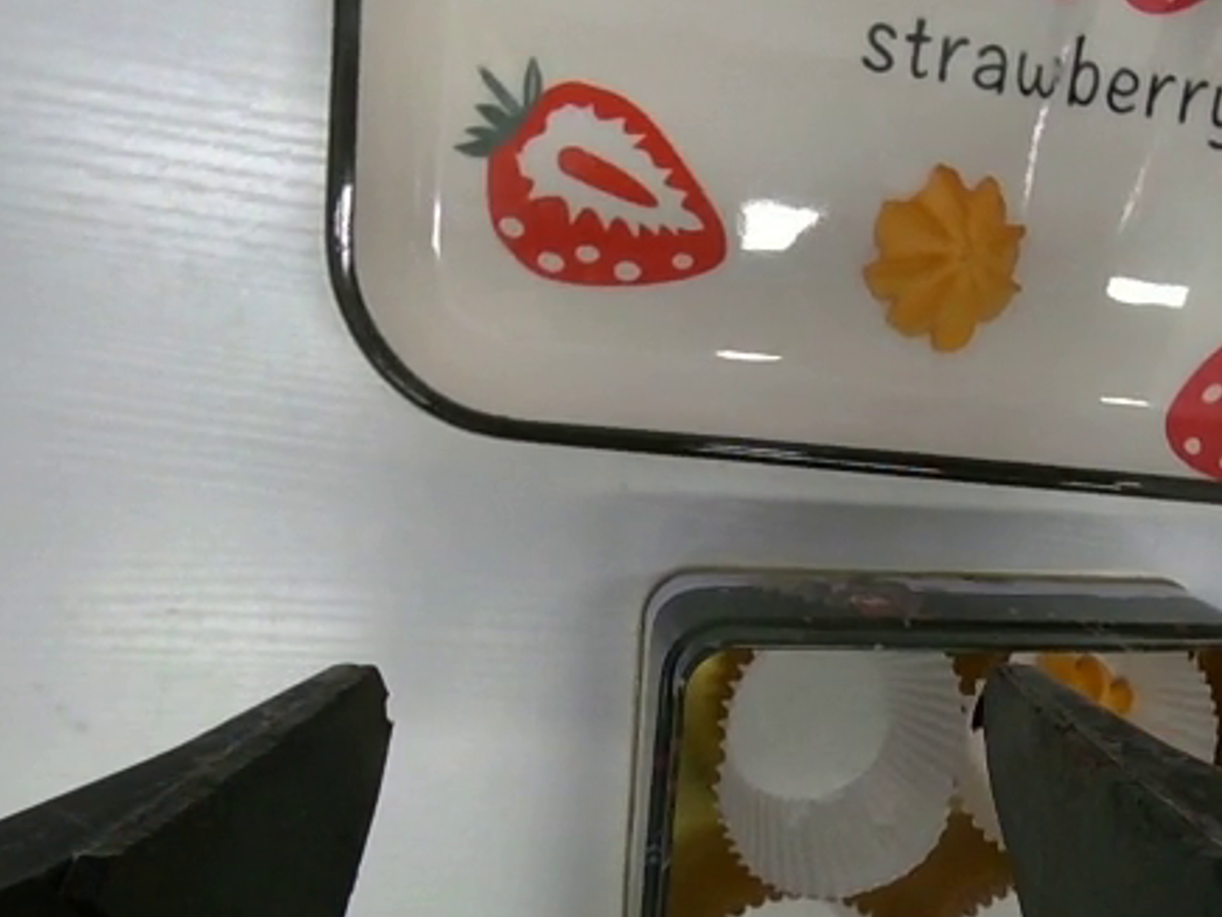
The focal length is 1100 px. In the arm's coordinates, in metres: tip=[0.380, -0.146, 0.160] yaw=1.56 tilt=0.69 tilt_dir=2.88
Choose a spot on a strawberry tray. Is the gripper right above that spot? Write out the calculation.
Strawberry tray: at (671, 136)
Spot straight below the gripper: (593, 506)
Offset right in the image ≈ 0.021 m
Offset up in the image ≈ 0.091 m
Image right, in the arm's axes = (cos(yaw), sin(yaw)) = (cos(1.56), sin(1.56)) = (0.011, 1.000)
Image up, in the arm's axes = (-sin(yaw), cos(yaw)) = (-1.000, 0.011)
Move = offset right × image right + offset up × image up = 0.021 × (0.011, 1.000) + 0.091 × (-1.000, 0.011) = (-0.091, 0.022) m
New position = tip + move = (0.380, -0.146) + (-0.091, 0.022) = (0.289, -0.124) m
Distance to move = √((-0.091)² + 0.022²) = 0.094 m
Lined up (within 0.02 m)? 0.094 ≥ 0.02, so no
